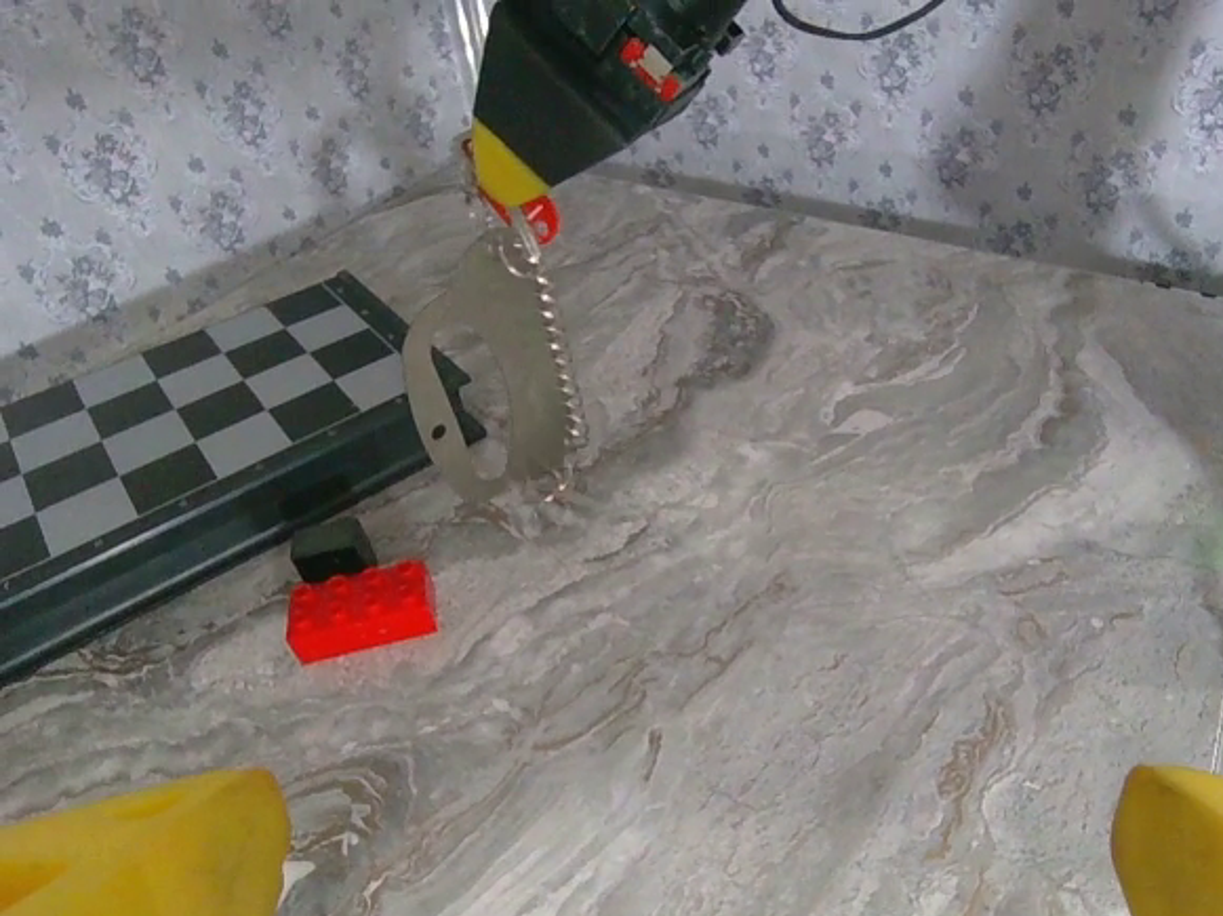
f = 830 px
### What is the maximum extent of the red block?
6 cm

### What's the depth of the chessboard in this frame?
43 cm

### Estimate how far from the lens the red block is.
37 cm

